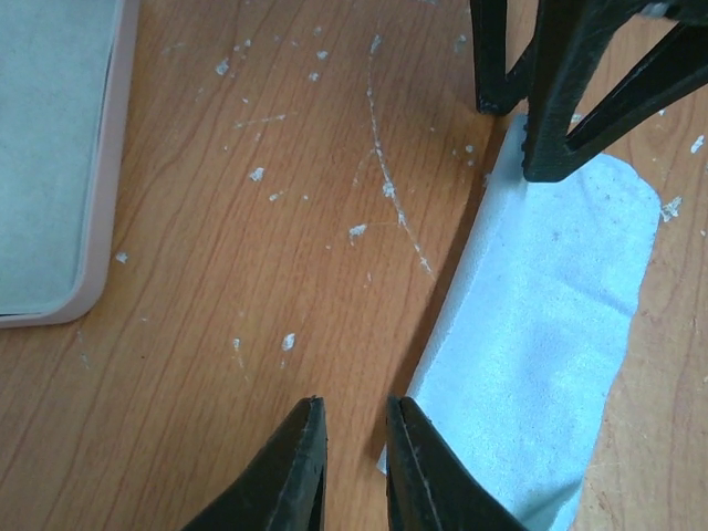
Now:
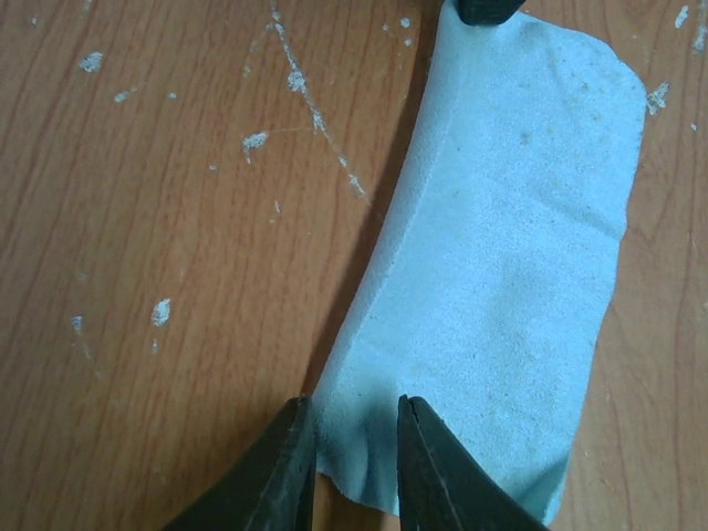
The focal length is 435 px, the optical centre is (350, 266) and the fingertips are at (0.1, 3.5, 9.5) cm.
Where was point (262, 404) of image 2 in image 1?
[349, 412]
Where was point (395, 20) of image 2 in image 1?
[462, 147]
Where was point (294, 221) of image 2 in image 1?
[380, 287]
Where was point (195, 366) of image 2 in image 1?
[307, 380]
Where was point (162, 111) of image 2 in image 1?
[298, 207]
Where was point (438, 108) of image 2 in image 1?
[490, 216]
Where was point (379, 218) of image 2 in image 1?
[442, 292]
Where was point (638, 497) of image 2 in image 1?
[633, 525]
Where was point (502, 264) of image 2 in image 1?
[533, 330]
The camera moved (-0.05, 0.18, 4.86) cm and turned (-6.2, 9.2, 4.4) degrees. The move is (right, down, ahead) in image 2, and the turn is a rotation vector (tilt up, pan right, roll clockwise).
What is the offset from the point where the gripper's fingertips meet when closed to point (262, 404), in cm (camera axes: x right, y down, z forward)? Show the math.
Same point in image 1: (349, 412)
Lens distortion: small
With the camera's turn undone = (349, 412) rotated by (6.2, -9.2, -4.4) degrees = (289, 365)
Shift in y = 365 - 404 = -39 px
Pixels from centre = 365 - 266 = 99 px
Depth = (focal length * move down - pixels from centre * move ahead) / shift = (435 * 0.18 - 99 * 4.86) / (-39) = (78.3 - 481.14) / (-39) = -402.84 / (-39) = 10.3 cm
Right of the camera = (x - centre x) * depth / focal length = (262 - 350) * 10.3 / 435 = -2.1 cm
Down from the camera = (y - centre y) * depth / focal length = (404 - 266) * 10.3 / 435 = 3.3 cm
Offset = (right, down, depth) - fingertips = (-2.1, 3.3, 10.3) - (0.1, 3.5, 9.5) = (-2.2, -0.2, 0.8) cm
Between the fingers? maybe
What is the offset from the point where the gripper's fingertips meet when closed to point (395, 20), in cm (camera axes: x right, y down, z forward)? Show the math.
Same point in image 1: (462, 147)
Lens distortion: small
With the camera's turn undone = (462, 147) rotated by (6.2, -9.2, -4.4) degrees = (381, 93)
Shift in y = 93 - 20 = 73 px
Pixels from centre = 93 - 266 = -173 px
Depth = (focal length * move down - pixels from centre * move ahead) / shift = (435 * 0.18 - (-173) * 4.86) / 73 = (78.3 - (-840.78)) / 73 = 919.08 / 73 = 12.6 cm
Right of the camera = (x - centre x) * depth / focal length = (395 - 350) * 12.6 / 435 = 1.3 cm
Down from the camera = (y - centre y) * depth / focal length = (20 - 266) * 12.6 / 435 = -7.1 cm
Offset = (right, down, depth) - fingertips = (1.3, -7.1, 12.6) - (0.1, 3.5, 9.5) = (1.2, -10.6, 3.1) cm
Between the fingers? no
